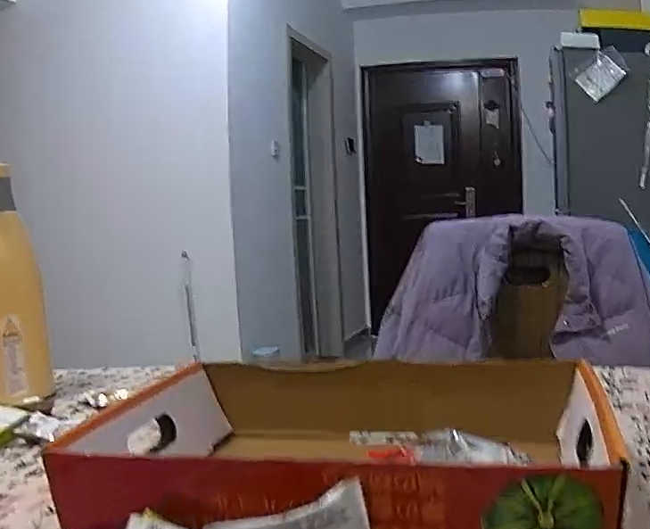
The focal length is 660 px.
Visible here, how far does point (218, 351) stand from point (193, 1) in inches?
67.25

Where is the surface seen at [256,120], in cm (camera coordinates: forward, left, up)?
(331.4, 35.2, 73.7)

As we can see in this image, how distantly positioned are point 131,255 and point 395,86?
2.656 metres

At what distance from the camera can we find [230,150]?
3040mm

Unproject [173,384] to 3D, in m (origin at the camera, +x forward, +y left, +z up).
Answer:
(0.519, 0.122, -0.092)

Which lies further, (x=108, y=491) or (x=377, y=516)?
(x=108, y=491)

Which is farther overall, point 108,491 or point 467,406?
point 467,406

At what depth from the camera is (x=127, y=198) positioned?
315.9cm

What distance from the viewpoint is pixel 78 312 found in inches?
129.46

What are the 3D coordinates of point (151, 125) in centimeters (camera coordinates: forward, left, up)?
(310.5, 83.5, 70.1)

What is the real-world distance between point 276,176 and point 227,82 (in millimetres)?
709

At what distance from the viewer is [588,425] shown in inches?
15.48

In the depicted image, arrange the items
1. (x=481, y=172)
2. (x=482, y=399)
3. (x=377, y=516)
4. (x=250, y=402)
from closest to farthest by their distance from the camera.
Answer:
(x=377, y=516) < (x=482, y=399) < (x=250, y=402) < (x=481, y=172)

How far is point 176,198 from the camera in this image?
3.092 metres

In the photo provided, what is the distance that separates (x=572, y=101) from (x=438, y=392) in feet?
9.367

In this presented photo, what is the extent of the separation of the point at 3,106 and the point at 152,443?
350.6cm

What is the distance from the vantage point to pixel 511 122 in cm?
475.2

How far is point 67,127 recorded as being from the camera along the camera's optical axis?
3245mm

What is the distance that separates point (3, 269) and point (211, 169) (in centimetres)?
232.6

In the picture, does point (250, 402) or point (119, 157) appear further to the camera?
point (119, 157)

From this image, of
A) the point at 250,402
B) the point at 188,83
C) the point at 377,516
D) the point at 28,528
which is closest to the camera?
the point at 377,516

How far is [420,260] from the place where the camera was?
55.08 inches

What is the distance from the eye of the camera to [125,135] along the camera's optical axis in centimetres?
314.8
